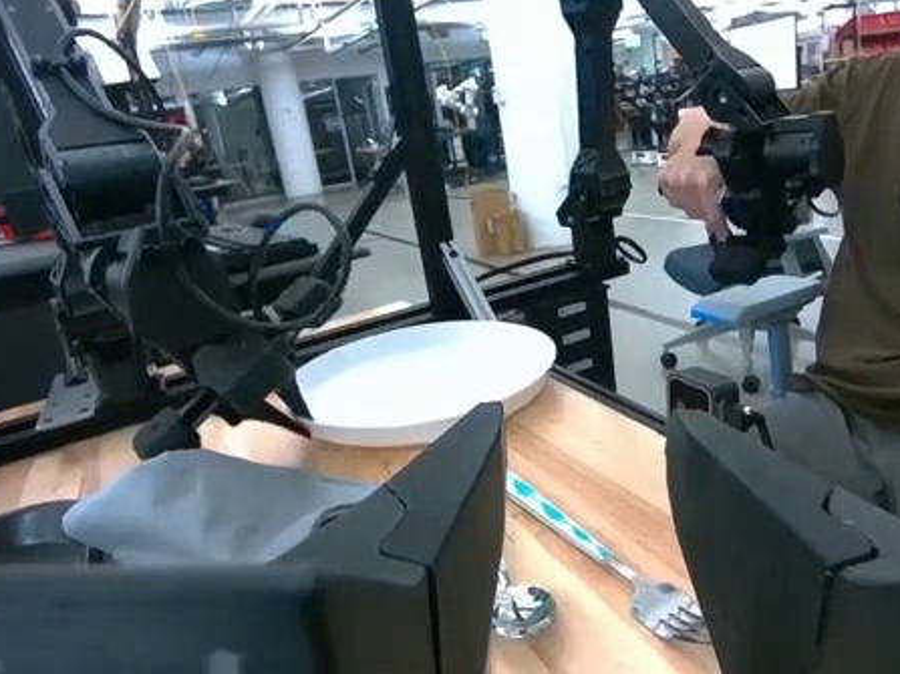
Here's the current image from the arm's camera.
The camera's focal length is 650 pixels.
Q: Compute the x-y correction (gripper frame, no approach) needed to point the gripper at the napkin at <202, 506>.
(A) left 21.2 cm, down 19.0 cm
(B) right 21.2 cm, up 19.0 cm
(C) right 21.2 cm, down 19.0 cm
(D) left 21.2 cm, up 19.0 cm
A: (A) left 21.2 cm, down 19.0 cm
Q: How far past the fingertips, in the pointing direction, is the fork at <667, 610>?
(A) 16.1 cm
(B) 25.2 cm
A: (A) 16.1 cm
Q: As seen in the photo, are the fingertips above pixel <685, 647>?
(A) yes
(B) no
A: (A) yes
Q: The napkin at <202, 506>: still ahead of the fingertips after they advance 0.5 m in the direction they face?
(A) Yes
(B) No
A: (B) No
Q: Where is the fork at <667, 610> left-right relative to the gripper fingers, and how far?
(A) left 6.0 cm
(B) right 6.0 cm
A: (B) right 6.0 cm
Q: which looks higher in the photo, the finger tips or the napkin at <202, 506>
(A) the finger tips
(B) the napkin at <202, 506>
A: (A) the finger tips
